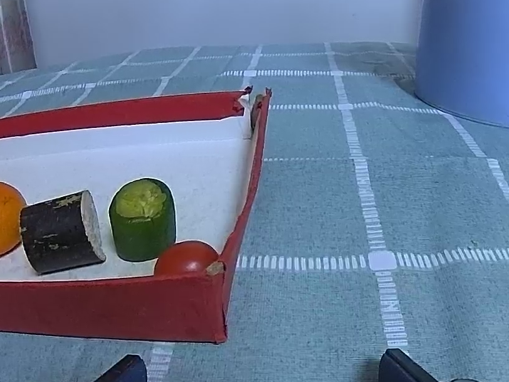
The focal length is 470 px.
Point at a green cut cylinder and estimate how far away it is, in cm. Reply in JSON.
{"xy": [143, 220], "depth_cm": 20.1}
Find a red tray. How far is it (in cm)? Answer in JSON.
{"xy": [37, 308], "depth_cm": 16.8}
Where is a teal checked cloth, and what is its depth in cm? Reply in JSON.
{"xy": [457, 241], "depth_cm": 21.9}
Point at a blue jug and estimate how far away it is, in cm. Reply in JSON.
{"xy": [494, 1], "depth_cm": 29.6}
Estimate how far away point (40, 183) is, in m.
0.290
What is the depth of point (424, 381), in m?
0.105
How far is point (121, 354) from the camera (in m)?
0.173
